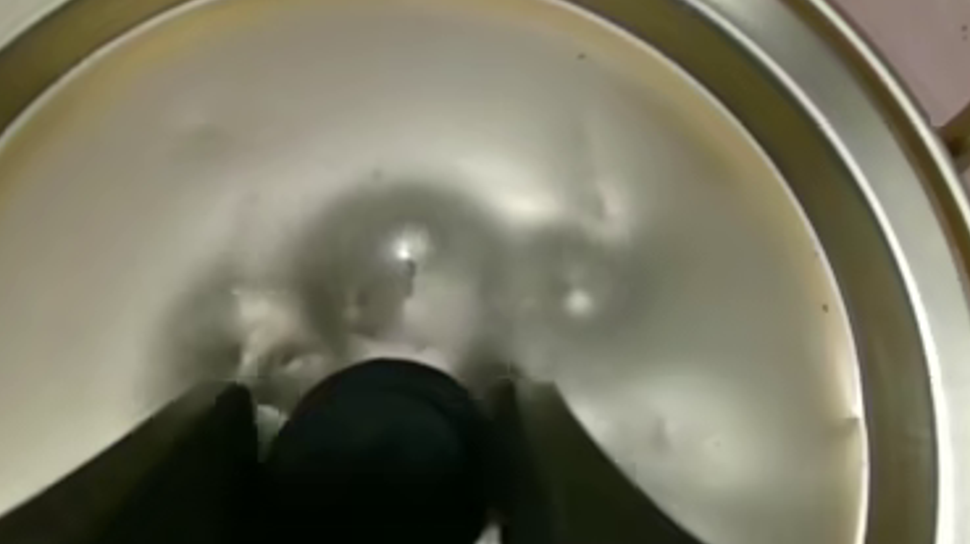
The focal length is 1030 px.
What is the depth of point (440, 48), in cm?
14.4
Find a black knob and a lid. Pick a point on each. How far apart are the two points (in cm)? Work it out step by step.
Black knob: pixel (377, 492), depth ≈ 11.2 cm
Lid: pixel (495, 143), depth ≈ 14.3 cm
Offset across the image ≈ 4.1 cm
Depth offset = 14.3 - 11.2 = 3.1 cm
Distance = √(offset across the image² + depth offset²) = √(4.1² + 3.1²) = 5.1 cm
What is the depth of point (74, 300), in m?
0.140
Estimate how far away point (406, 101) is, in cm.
14.3
